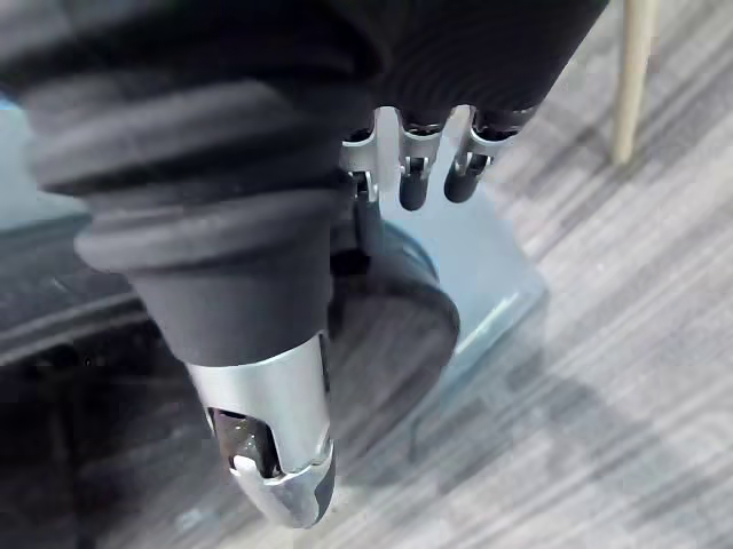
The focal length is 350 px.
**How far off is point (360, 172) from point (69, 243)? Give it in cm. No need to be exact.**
The real-world distance between point (69, 243) and point (360, 172) is approximately 10 cm.

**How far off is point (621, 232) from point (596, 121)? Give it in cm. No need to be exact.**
The real-world distance between point (596, 121) and point (621, 232) is approximately 17 cm.

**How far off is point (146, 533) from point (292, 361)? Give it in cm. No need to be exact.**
The real-world distance between point (292, 361) and point (146, 533) is approximately 18 cm.

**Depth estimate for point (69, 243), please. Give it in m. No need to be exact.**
Point (69, 243) is at a depth of 0.10 m.

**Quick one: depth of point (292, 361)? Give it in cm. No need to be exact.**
From the lens, point (292, 361) is about 6 cm away.

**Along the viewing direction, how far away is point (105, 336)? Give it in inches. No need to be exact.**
Point (105, 336) has a depth from the camera of 4 in.

